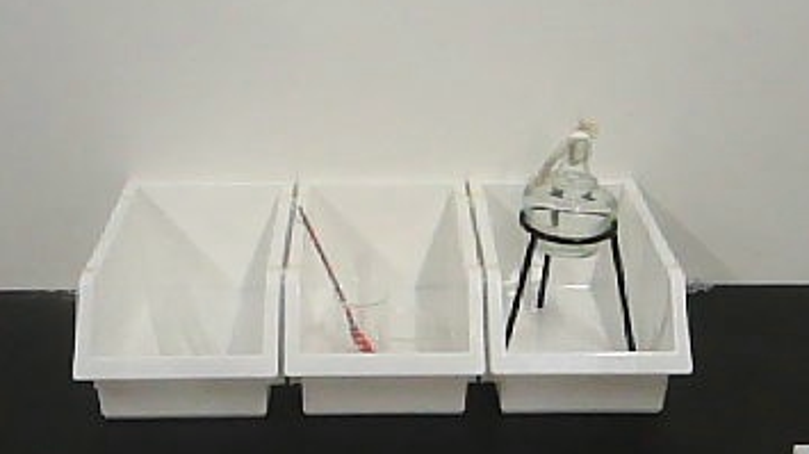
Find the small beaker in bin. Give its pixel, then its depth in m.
(340, 336), 0.987 m
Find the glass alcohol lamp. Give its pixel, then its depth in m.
(568, 211), 0.937 m
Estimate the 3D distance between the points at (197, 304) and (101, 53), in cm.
24.2
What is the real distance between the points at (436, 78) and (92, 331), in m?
0.371
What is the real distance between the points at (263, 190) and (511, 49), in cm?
26.0
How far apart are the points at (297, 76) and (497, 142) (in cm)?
19.1
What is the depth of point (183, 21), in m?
0.970
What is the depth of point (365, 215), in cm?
103.9
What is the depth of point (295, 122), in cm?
101.3
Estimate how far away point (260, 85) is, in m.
0.999
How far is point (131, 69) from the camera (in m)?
0.986
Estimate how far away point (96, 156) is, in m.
1.017
